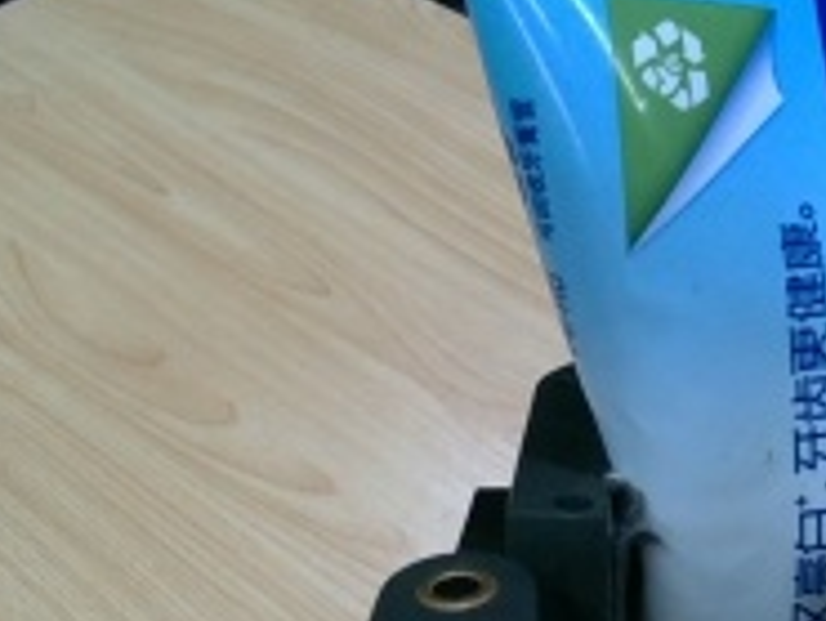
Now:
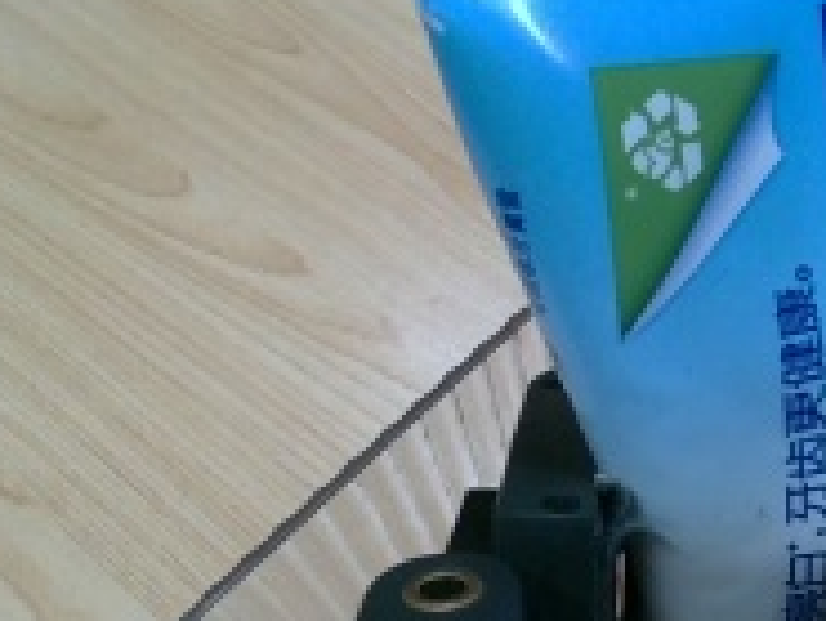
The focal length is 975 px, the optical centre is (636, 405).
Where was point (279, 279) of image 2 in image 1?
[312, 498]
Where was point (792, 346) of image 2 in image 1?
moved
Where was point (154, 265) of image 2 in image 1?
[206, 488]
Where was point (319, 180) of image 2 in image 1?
[346, 409]
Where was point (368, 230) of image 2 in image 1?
[388, 453]
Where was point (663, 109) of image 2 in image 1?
moved
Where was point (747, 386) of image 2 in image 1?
moved
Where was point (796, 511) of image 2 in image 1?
moved
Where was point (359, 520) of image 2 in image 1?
out of view
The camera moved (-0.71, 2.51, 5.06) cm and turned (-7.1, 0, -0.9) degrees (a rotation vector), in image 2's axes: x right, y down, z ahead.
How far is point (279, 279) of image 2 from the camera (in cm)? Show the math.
Same point in image 1: (312, 498)
Lens distortion: small
Corrected for the turn = (312, 498) rotated by (7.1, 0, 0.9) degrees = (313, 372)
Shift in y = 372 - 279 = 93 px
Pixels from centre = 372 - 405 = -33 px
Depth = (focal length * move down - pixels from centre * move ahead) / shift = (975 * 2.51 - (-33) * 5.06) / 93 = (2447.25 - (-166.98)) / 93 = 2614.23 / 93 = 28.1 cm
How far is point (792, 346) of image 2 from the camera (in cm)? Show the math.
Same point in image 1: it moved, so can't triangulate
Estimated depth ~ 7.3 cm
